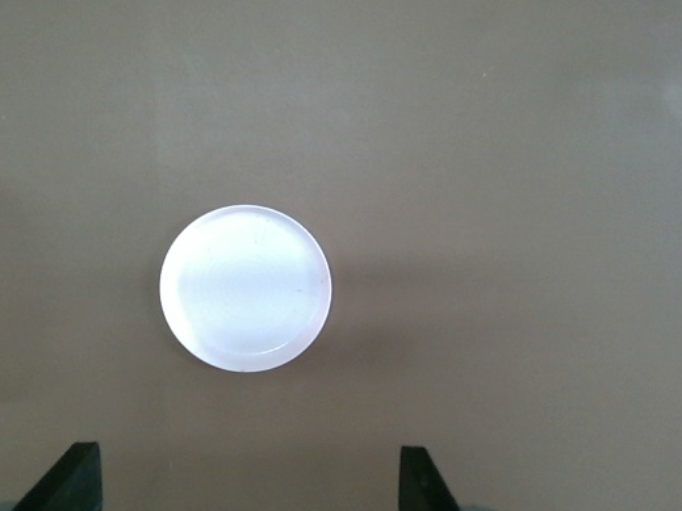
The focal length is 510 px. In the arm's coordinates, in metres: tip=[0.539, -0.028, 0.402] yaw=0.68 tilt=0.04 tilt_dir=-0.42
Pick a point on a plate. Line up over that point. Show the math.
Plate: at (247, 289)
Going straight down, the gripper lands at: (269, 272)
Error right in the picture ~ -0.025 m
Error up in the picture ~ -0.020 m
Picture right, in the arm's axes = (cos(yaw), sin(yaw)) = (cos(0.68), sin(0.68)) = (0.778, 0.629)
Picture up, in the arm's axes = (-sin(yaw), cos(yaw)) = (-0.629, 0.778)
Move = error right * picture right + error up * picture up = -0.025 * (0.778, 0.629) + (-0.020) * (-0.629, 0.778) = (-0.007, -0.031) m
Target = tip + move = (0.539, -0.028) + (-0.007, -0.031) = (0.532, -0.059) m
Distance to move = sqrt((-0.007)**2 + (-0.031)**2) = 0.032 m
Lined up before the move (within 0.02 m)? 0.032 >= 0.02, so no
